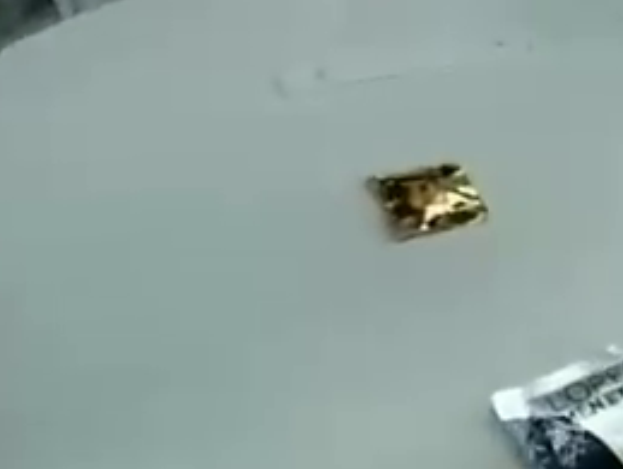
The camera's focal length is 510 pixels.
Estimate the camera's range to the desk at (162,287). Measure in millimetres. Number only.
288
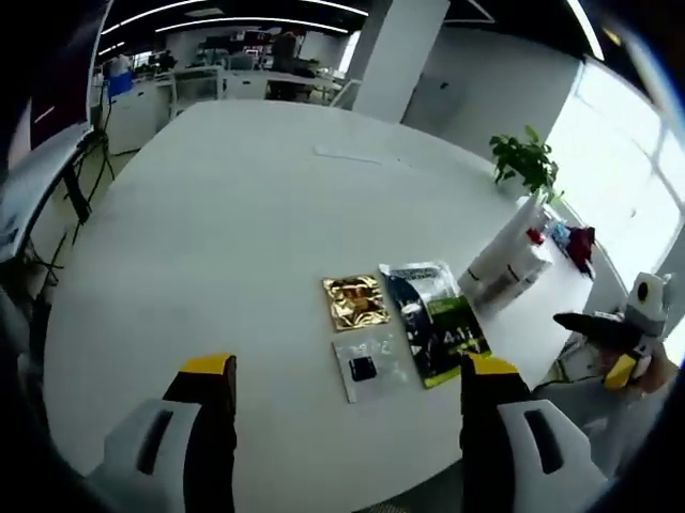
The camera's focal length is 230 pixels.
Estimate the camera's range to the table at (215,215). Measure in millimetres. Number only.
264
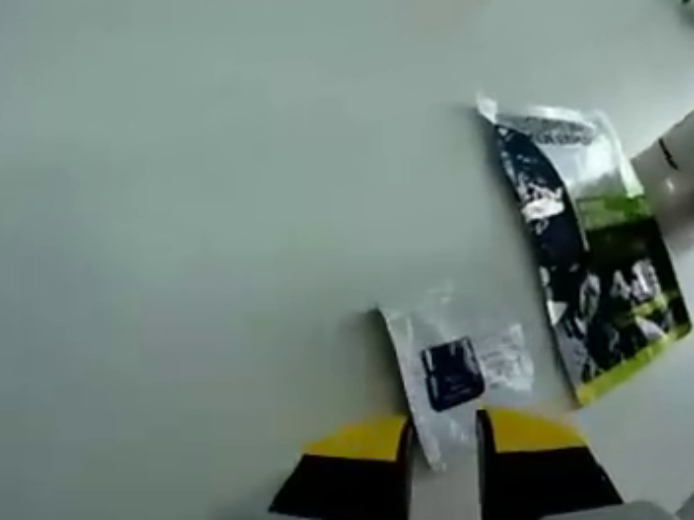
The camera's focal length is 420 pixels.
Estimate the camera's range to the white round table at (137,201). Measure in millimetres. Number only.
132
